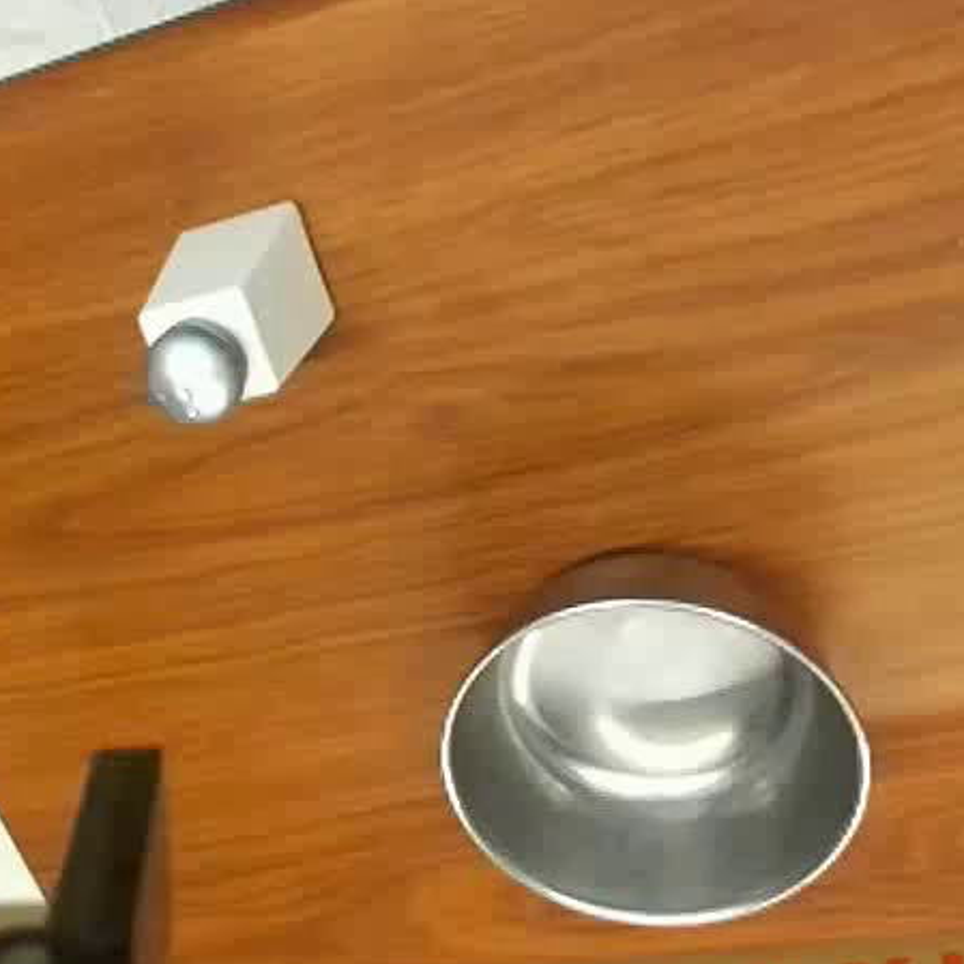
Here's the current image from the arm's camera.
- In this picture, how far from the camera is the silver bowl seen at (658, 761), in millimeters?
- 504 millimeters.
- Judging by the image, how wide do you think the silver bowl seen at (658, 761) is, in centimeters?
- 11.3 centimeters.
